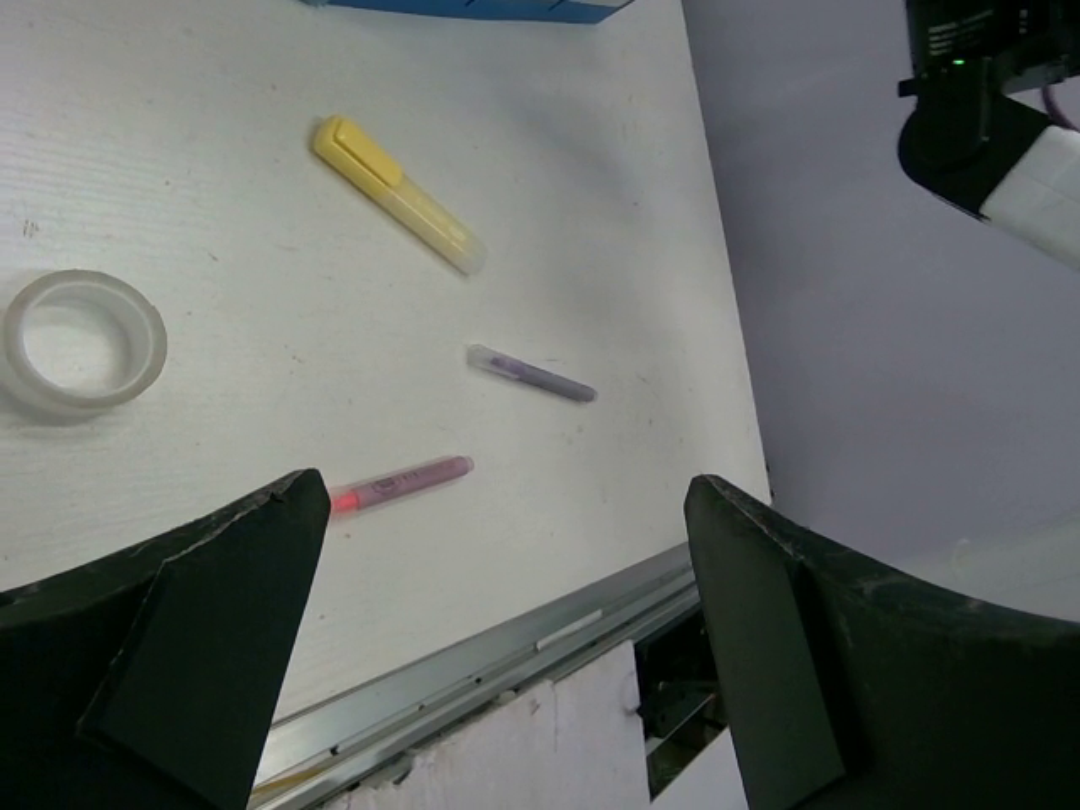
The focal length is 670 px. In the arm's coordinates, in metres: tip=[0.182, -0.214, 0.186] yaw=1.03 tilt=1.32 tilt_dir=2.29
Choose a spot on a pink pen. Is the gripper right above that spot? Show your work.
Pink pen: pixel (361, 496)
Where the gripper would land: (167, 533)
Error right in the picture: about 0.086 m
Error up in the picture: about 0.025 m
Picture right, in the arm's axes = (cos(yaw), sin(yaw)) = (cos(1.03), sin(1.03)) = (0.515, 0.857)
Picture up, in the arm's axes = (-sin(yaw), cos(yaw)) = (-0.857, 0.515)
Move = error right * picture right + error up * picture up = 0.086 * (0.515, 0.857) + 0.025 * (-0.857, 0.515) = (0.023, 0.087) m
Target = tip + move = (0.182, -0.214) + (0.023, 0.087) = (0.205, -0.127) m
Distance to move = sqrt(0.023^2 + 0.087^2) = 0.090 m
Lined up (within 0.02 m)? 0.090 >= 0.02, so no
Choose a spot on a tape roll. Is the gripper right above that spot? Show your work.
Tape roll: pixel (107, 294)
Where the gripper would land: (167, 533)
Error right in the picture: about -0.040 m
Error up in the picture: about 0.081 m
Picture right, in the arm's axes = (cos(yaw), sin(yaw)) = (cos(1.03), sin(1.03)) = (0.515, 0.857)
Picture up, in the arm's axes = (-sin(yaw), cos(yaw)) = (-0.857, 0.515)
Move = error right * picture right + error up * picture up = -0.040 * (0.515, 0.857) + 0.081 * (-0.857, 0.515) = (-0.090, 0.007) m
Target = tip + move = (0.182, -0.214) + (-0.090, 0.007) = (0.092, -0.207) m
Distance to move = sqrt((-0.090)^2 + 0.007^2) = 0.090 m
Lined up (within 0.02 m)? 0.090 >= 0.02, so no
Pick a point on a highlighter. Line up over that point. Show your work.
Highlighter: pixel (343, 144)
Where the gripper would land: (167, 533)
Error right in the picture: about 0.046 m
Error up in the picture: about 0.196 m
Picture right, in the arm's axes = (cos(yaw), sin(yaw)) = (cos(1.03), sin(1.03)) = (0.515, 0.857)
Picture up, in the arm's axes = (-sin(yaw), cos(yaw)) = (-0.857, 0.515)
Move = error right * picture right + error up * picture up = 0.046 * (0.515, 0.857) + 0.196 * (-0.857, 0.515) = (-0.144, 0.140) m
Target = tip + move = (0.182, -0.214) + (-0.144, 0.140) = (0.038, -0.074) m
Distance to move = sqrt((-0.144)^2 + 0.140^2) = 0.201 m
Lined up already (within 0.02 m)? 0.201 >= 0.02, so no
